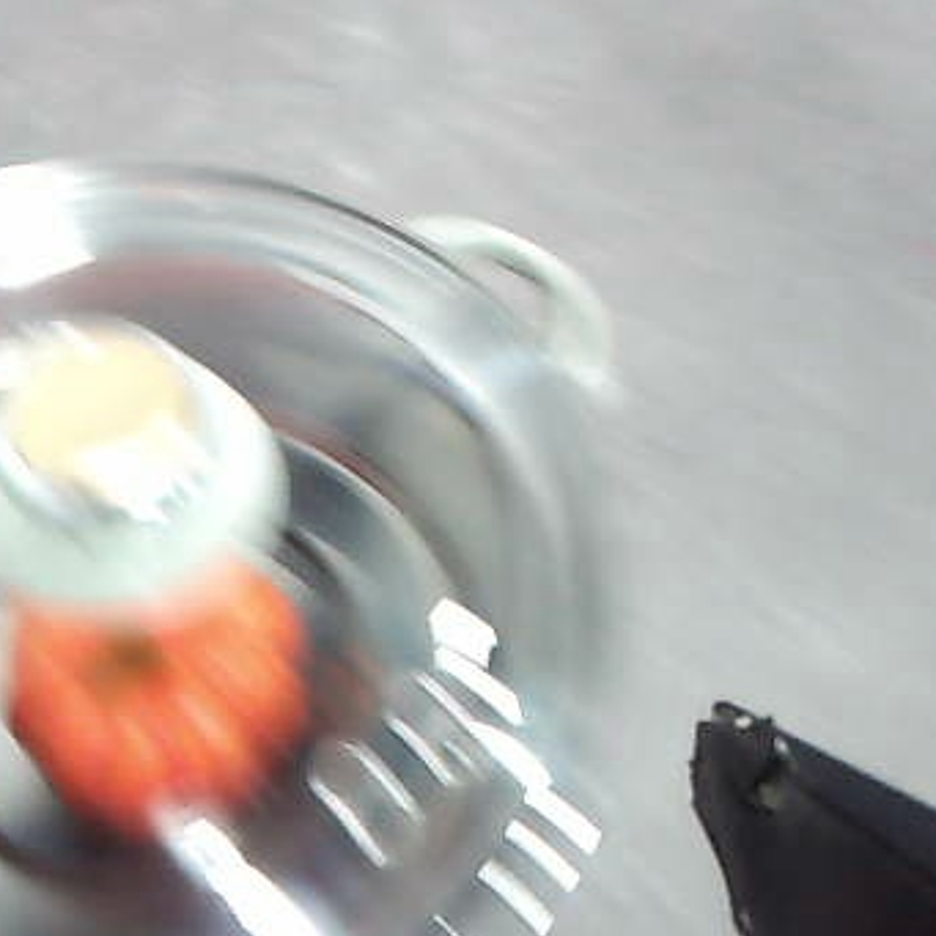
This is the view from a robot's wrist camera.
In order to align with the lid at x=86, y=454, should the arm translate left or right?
left
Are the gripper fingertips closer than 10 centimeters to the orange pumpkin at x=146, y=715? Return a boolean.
false
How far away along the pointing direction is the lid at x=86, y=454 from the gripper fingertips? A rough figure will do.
13 centimeters
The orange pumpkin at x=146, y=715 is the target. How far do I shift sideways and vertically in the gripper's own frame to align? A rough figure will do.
4 centimeters left, 9 centimeters down
